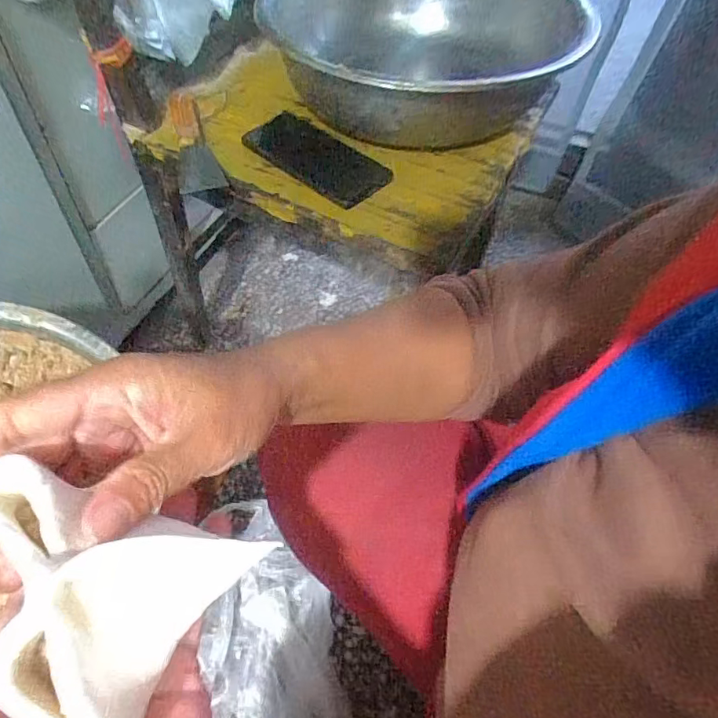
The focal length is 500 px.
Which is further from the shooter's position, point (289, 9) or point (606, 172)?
point (606, 172)

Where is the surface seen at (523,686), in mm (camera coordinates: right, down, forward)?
(71, 145, 219)

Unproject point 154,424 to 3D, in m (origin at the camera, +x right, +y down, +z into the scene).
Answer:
(-0.086, 0.027, 0.198)

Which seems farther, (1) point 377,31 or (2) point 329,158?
(1) point 377,31

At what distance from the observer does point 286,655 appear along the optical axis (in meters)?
0.62

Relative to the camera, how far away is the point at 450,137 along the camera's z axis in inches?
22.59

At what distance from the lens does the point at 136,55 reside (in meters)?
0.54

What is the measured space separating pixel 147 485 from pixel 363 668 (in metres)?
0.58

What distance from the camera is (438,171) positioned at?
570mm

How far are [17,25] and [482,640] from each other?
0.69 m

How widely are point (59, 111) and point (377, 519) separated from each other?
0.62 metres

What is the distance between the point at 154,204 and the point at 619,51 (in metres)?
0.88

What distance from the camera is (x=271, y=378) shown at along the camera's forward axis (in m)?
0.24

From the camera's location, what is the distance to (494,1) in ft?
2.47

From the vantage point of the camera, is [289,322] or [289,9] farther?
[289,322]

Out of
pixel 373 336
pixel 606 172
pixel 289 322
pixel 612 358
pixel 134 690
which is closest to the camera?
pixel 134 690

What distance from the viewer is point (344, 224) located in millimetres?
503

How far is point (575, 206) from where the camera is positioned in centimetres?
119.9

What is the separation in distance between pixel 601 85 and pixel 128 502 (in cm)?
116.7

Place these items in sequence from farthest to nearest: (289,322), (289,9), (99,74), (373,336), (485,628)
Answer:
(289,322) → (289,9) → (99,74) → (373,336) → (485,628)

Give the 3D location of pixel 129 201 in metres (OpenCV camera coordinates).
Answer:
(-0.350, -0.236, 0.737)

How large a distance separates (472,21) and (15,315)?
70.7 cm

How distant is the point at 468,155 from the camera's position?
58.9cm
